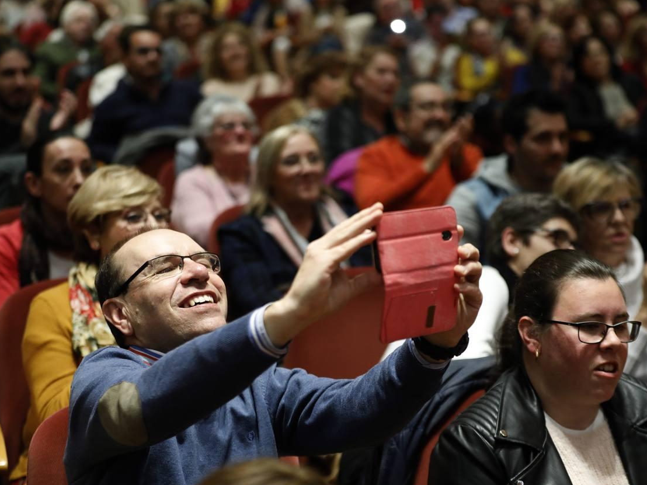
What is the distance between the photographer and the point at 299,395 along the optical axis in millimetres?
1520

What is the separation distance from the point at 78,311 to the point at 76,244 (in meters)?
0.32

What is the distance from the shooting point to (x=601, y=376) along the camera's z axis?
166 centimetres

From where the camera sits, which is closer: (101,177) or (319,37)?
(101,177)

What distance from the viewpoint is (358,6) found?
305 inches

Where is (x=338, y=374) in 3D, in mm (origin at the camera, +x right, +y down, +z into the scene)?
(38, 337, 2451)

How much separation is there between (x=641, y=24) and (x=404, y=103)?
374cm

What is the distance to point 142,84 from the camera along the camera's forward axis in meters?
4.42

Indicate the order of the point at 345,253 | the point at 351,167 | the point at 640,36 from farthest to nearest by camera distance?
1. the point at 640,36
2. the point at 351,167
3. the point at 345,253

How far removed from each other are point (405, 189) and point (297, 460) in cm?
196

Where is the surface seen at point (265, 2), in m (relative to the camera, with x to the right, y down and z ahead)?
(-0.47, -1.95, 7.81)

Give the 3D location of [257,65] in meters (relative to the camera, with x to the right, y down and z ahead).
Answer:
(-0.37, -0.98, 5.33)

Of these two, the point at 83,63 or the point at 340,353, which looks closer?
the point at 340,353

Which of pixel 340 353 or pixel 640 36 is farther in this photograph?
pixel 640 36

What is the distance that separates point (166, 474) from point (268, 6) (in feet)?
22.1

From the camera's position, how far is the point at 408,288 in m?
1.24

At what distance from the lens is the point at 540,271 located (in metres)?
1.76

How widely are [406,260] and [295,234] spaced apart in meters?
1.69

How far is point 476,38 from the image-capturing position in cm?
678

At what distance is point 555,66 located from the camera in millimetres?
6003

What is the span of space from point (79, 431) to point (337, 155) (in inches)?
118

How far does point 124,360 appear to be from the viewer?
1.42 metres

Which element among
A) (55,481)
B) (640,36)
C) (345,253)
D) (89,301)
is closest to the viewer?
(345,253)
